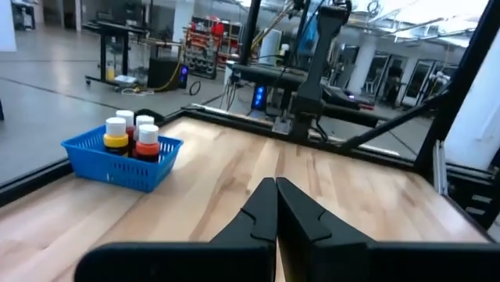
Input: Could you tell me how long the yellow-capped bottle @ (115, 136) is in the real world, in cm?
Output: 5.4cm
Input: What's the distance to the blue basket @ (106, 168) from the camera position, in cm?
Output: 37.7cm
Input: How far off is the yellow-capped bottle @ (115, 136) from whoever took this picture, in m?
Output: 0.375m
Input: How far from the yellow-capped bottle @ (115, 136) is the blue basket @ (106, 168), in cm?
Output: 4.9cm
